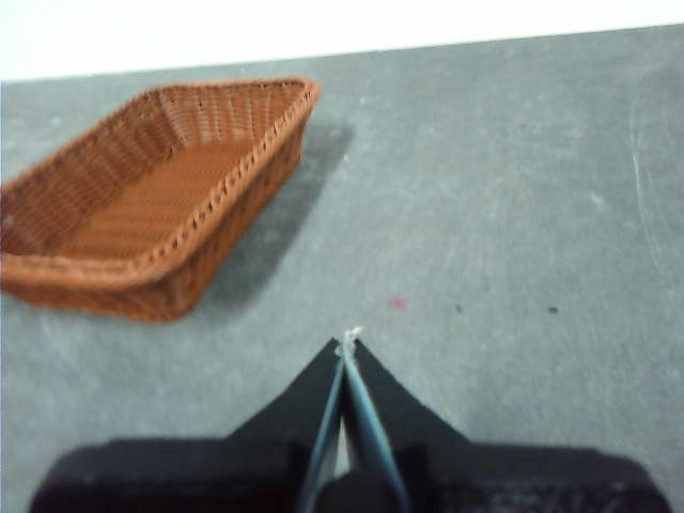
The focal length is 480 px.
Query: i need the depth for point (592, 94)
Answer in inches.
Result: 19.3 inches.
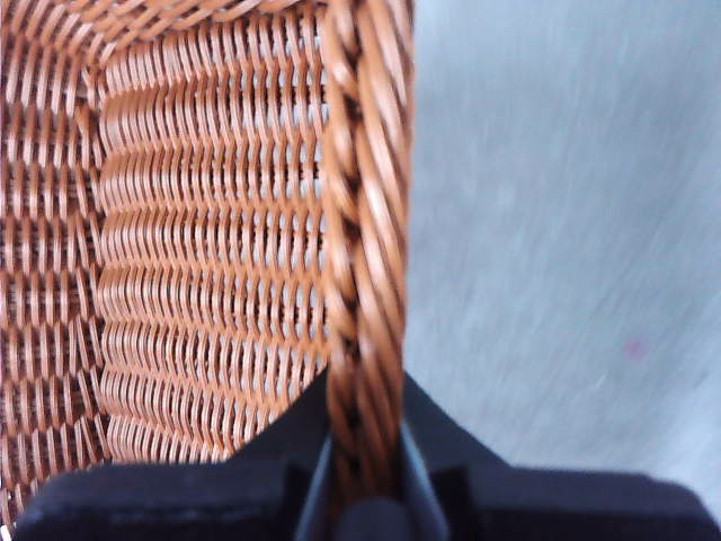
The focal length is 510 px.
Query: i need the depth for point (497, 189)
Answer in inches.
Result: 13.7 inches.
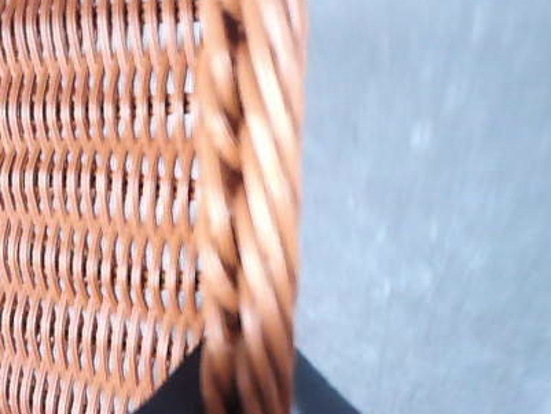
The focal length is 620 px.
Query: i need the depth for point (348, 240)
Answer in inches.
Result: 14.8 inches.
